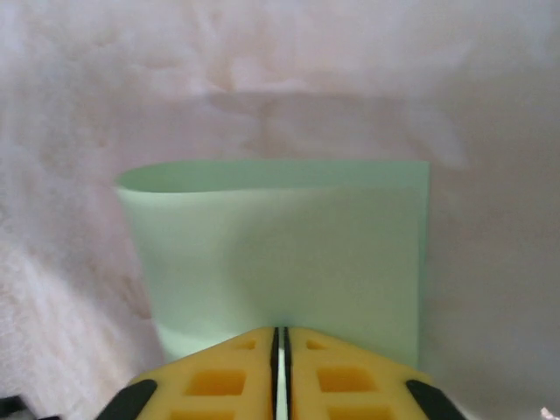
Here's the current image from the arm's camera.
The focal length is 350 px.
The distance from the camera to the surface at (486,253) is 7 cm.
Seen from the camera, the surface at (140,34) lies at a depth of 13 cm.
The distance between the camera and the surface at (469,156) comes out to 7 cm.
